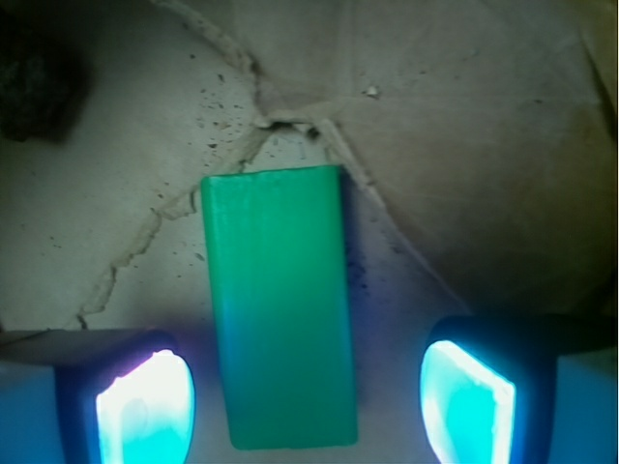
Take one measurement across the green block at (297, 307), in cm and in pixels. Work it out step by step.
Real size ≈ 2.8 cm
Endpoints: (214, 314), (347, 304)
Apparent size = √((347 − 214)² + (314 − 304)²) = 133 px
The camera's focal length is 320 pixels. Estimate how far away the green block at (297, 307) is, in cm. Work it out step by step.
Depth = focal length × real size / apparent size = 320 × 2.8 / 133 = 6.7 cm
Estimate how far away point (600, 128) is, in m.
0.066
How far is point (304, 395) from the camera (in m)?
0.066
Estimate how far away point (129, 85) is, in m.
0.081
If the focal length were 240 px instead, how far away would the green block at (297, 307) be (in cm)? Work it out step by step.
Depth = focal length × real size / apparent size = 240 × 2.8 / 133 = 5.1 cm
